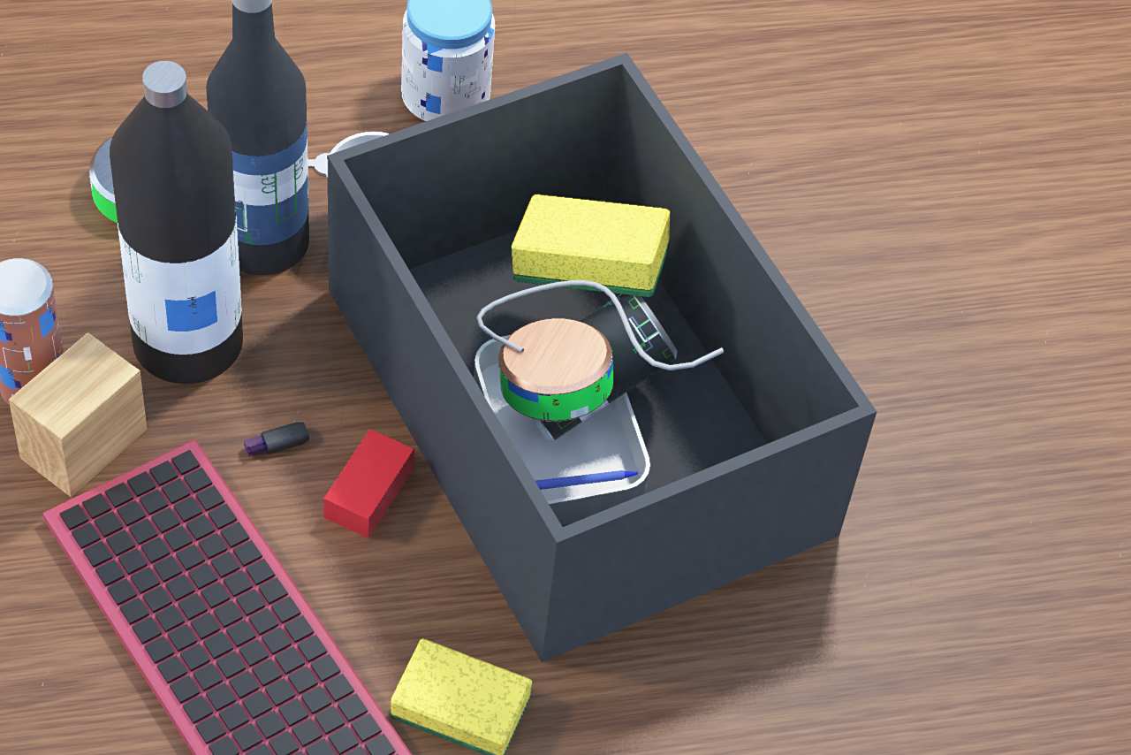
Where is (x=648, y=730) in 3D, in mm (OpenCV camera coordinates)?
(61, 258, 1826)

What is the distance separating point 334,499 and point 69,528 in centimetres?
19.9

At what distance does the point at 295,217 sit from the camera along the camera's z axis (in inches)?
78.81

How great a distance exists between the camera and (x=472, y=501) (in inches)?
73.60

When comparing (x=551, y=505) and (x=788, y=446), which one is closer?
(x=788, y=446)

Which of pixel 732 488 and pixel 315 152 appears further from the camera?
pixel 315 152

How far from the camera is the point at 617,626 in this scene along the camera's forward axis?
186.7 cm

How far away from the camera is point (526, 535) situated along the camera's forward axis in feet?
5.818

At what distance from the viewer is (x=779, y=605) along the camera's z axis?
1.895 metres

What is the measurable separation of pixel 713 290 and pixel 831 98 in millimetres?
313

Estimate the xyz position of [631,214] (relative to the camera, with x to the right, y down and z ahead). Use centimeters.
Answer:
(5.1, -12.7, 194.3)

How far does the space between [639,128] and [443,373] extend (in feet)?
0.973

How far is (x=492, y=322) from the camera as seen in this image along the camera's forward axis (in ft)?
6.648

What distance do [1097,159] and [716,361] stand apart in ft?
1.376

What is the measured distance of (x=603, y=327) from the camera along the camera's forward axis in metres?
1.913

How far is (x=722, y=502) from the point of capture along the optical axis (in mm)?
1790
